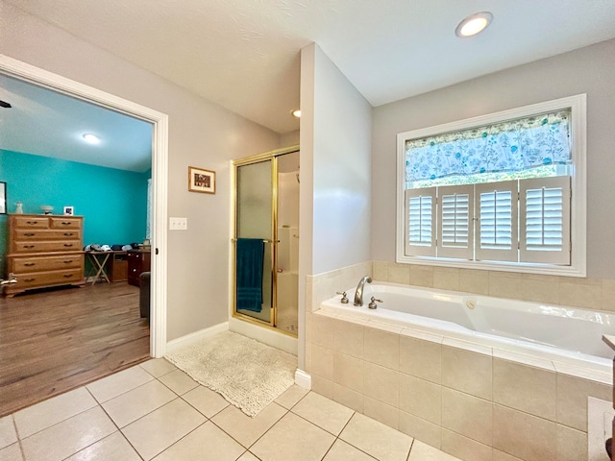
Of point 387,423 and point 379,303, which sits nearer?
point 387,423

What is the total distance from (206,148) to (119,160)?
12.7 ft

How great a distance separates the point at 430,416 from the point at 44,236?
6004 mm

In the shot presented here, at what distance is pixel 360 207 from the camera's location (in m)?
2.30

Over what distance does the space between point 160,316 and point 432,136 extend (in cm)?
302

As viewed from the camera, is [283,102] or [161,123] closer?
[161,123]

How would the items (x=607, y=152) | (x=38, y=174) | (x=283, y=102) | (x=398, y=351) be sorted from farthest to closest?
(x=38, y=174) > (x=283, y=102) > (x=607, y=152) > (x=398, y=351)

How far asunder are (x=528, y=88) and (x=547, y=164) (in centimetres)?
62

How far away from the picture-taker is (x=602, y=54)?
1.61 meters

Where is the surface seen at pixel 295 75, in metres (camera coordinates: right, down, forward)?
(-0.10, -1.34, 1.99)

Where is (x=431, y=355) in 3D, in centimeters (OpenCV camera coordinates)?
(66, 66, 122)

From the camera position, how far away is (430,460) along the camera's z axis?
3.65 feet

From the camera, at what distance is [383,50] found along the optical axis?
5.58 feet

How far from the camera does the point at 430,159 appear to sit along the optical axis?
226 centimetres

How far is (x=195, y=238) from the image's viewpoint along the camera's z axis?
7.45 feet

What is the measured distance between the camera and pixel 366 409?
1.39 meters

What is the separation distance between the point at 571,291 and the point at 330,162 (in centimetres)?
202

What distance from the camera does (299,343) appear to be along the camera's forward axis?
1.69 m

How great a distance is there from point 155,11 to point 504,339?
8.76ft

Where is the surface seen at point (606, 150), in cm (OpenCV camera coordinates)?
(208, -56, 160)

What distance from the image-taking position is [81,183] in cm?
477

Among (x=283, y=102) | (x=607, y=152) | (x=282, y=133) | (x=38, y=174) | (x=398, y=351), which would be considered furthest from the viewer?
(x=38, y=174)

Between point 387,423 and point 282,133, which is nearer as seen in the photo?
point 387,423
